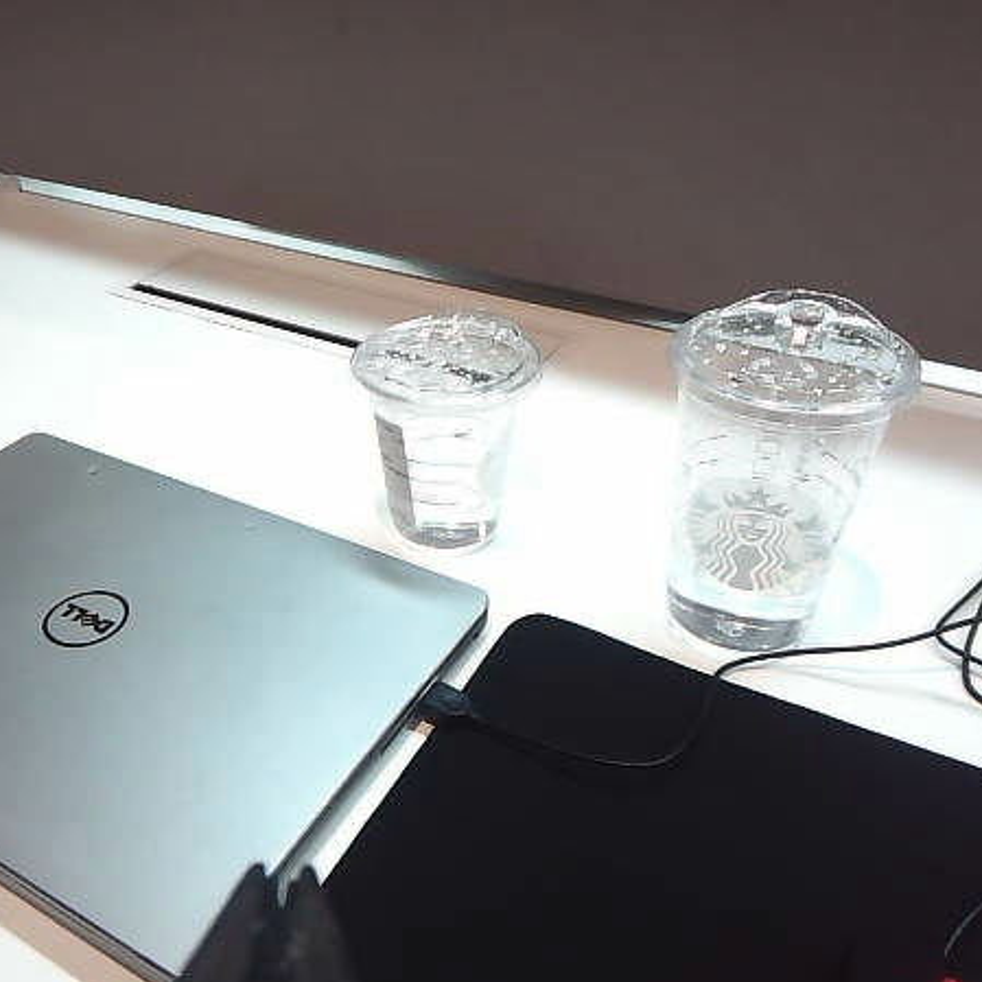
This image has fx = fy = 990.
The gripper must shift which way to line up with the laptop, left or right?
Left.
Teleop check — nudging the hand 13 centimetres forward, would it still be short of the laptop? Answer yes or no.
Yes.
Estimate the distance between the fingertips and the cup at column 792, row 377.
35.5 centimetres.
